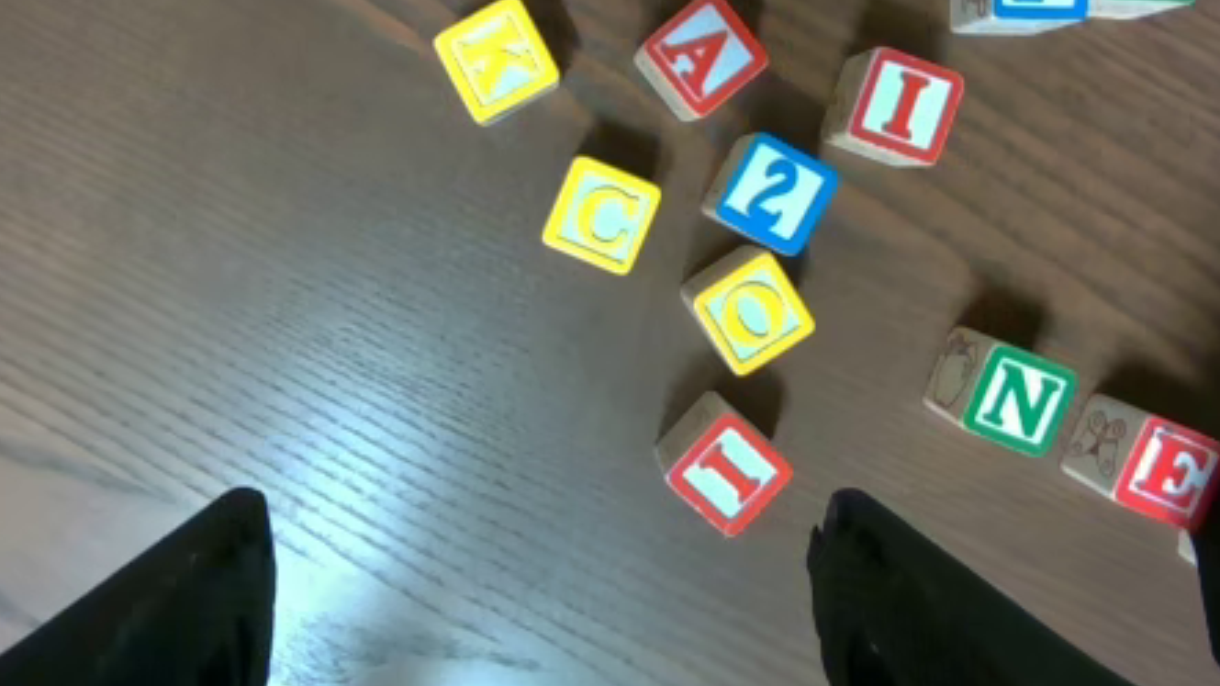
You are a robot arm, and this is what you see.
- To get the blue-lettered cube at pixel (777, 185) over to the yellow block at pixel (494, 56), would it have to go right or left in the image?
- left
- Quick check: is the yellow block at pixel (494, 56) less than 6.6 cm wide?
- yes
- Is the blue-lettered cube at pixel (777, 185) too wide for a 6 cm grip?
- no
- From what you can see on screen, is the blue-lettered cube at pixel (777, 185) up or down from the yellow block at pixel (494, 56)?
- down
